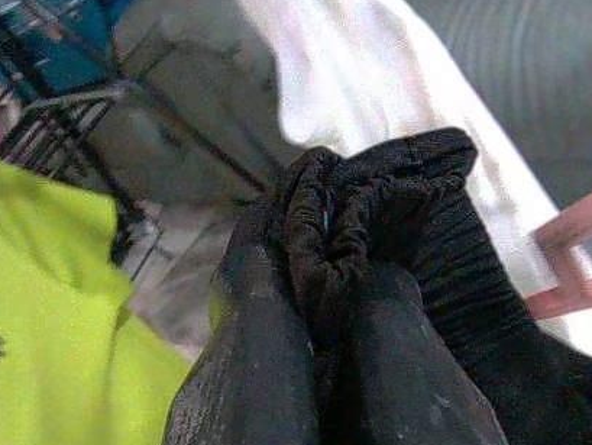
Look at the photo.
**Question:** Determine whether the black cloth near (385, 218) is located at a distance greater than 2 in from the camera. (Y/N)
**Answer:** Y

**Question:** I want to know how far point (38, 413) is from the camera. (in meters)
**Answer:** The camera is 0.336 m from point (38, 413).

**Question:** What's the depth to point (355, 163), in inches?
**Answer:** That's 3.8 in.

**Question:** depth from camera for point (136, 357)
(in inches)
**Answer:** About 17.2 in from the camera.

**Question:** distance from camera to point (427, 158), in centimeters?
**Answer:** Approximately 10.3 cm.

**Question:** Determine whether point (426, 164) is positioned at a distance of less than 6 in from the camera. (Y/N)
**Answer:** Y

